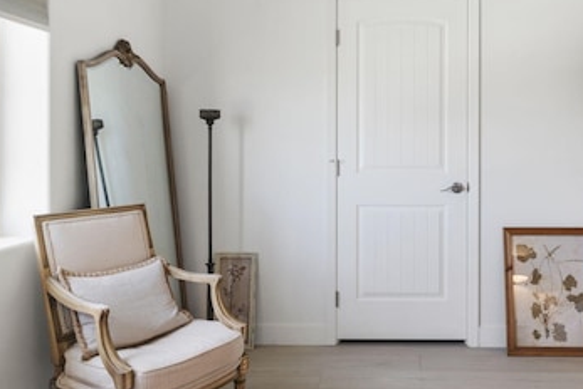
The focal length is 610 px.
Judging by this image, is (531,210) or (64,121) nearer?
(64,121)

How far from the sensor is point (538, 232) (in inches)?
135

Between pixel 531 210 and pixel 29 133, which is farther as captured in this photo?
pixel 531 210

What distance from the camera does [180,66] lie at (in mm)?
3708

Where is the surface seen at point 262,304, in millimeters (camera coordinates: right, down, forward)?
(-153, 649, 3743)

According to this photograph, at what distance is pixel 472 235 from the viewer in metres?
3.51

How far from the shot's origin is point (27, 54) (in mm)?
2583

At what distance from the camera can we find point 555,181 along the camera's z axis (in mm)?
3398

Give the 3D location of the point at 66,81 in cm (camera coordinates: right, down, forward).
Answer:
(-95, -49, 275)

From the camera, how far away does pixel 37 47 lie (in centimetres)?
258

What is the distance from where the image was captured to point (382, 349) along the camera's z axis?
3.57 meters

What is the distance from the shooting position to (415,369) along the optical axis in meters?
3.25

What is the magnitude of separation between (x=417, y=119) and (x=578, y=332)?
1538 mm

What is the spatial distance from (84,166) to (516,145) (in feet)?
7.56

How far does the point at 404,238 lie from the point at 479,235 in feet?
1.48

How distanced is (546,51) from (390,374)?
203 centimetres

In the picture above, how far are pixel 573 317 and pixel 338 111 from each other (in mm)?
1820

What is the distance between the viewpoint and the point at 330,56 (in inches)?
140

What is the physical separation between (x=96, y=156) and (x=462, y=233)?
202 centimetres

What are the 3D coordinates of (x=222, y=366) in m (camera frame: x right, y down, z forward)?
(-0.25, 0.67, 2.50)

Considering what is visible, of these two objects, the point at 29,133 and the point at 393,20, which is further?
the point at 393,20
